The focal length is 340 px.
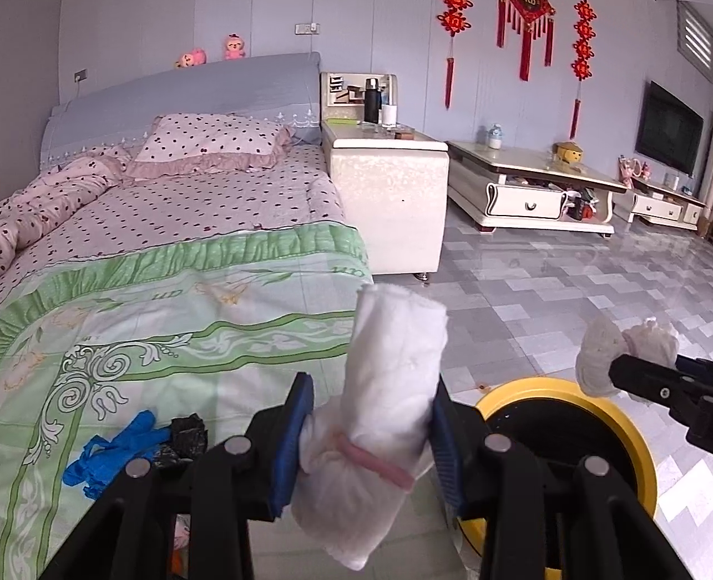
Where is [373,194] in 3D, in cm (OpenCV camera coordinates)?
(6.3, -35.7, 124.7)

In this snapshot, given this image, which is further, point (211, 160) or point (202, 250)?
point (211, 160)

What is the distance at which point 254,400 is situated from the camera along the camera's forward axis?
0.39m

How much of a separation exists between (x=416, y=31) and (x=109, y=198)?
6.906ft

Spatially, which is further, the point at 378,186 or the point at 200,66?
the point at 200,66

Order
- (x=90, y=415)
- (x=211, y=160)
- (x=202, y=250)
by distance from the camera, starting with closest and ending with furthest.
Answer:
(x=90, y=415) < (x=202, y=250) < (x=211, y=160)

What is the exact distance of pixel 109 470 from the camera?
10.30 inches

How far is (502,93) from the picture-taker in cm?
209.8

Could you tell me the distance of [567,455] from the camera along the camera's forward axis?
1.231 ft

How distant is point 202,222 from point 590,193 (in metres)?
2.61

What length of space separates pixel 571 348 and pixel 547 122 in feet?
6.86

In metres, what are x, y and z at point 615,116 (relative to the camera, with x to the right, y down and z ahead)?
(2.425, -1.656, 2.218)

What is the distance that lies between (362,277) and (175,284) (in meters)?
0.38

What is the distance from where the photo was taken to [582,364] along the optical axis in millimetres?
158

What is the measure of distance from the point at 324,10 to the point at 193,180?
1440 mm

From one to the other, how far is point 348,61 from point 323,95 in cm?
39.0

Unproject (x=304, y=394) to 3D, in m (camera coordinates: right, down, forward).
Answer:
(-0.017, 0.034, 0.106)

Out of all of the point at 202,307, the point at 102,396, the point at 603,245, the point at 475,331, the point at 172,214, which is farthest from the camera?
the point at 603,245

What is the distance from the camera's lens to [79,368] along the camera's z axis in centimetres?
41.8

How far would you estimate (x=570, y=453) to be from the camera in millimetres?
372

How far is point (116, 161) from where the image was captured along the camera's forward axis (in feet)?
4.28

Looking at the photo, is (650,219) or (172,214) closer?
(172,214)

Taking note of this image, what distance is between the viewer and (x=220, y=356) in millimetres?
453
